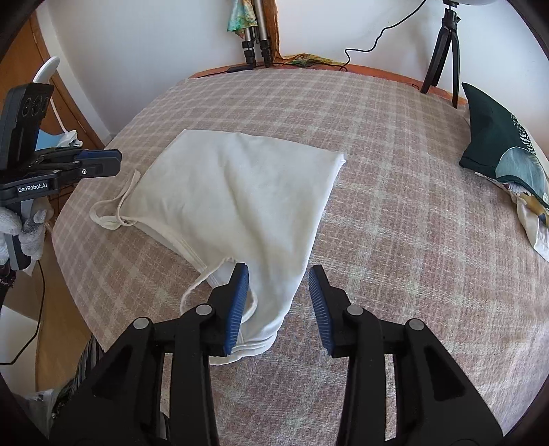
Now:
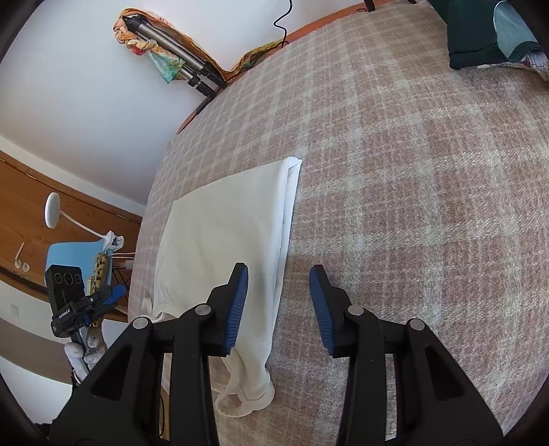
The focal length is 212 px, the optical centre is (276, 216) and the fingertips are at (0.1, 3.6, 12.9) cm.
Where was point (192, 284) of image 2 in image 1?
[203, 211]
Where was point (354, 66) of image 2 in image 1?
[397, 123]
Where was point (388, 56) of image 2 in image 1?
[422, 132]
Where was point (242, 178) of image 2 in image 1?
[291, 147]
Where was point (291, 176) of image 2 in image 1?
[335, 167]
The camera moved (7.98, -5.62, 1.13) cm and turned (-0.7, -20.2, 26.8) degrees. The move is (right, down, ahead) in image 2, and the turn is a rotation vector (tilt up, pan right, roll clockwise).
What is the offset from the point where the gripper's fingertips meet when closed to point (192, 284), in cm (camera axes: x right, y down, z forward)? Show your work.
Match in image 1: (203, 211)
Lens distortion: small
Without the rotation = (203, 211) rotated by (0.7, 20.2, -26.8) degrees = (283, 224)
Shift in x = 283 − 192 = 91 px
Pixels from centre = 283 − 276 = 7 px
Depth = (focal length × move right − pixels from centre × move ahead) ÷ shift = (212 × 7.98 − 7 × 1.13) ÷ 91 = (1691.76 − 7.91) ÷ 91 = 1683.85 ÷ 91 = 18.5 cm
Right of the camera ≈ -8.0 cm
Down from the camera ≈ 6.5 cm
Offset = (right, down, depth) − fingertips = (-8.0, 6.5, 18.5) − (0.1, 3.6, 12.9) = (-8.1, 2.9, 5.6) cm
If I closed now, would that point be between the fingertips? no
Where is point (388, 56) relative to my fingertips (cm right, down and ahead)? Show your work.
Match in image 1: (422, 132)
Lens distortion: too large to triangulate
Depth ≈ 13.4 cm
Right of the camera ≈ 10.6 cm
Down from the camera ≈ -15.1 cm
Offset = (right, down, depth) − fingertips = (10.6, -15.1, 13.4) − (0.1, 3.6, 12.9) = (10.5, -18.7, 0.5) cm
If I closed now, would that point be between the fingertips? no
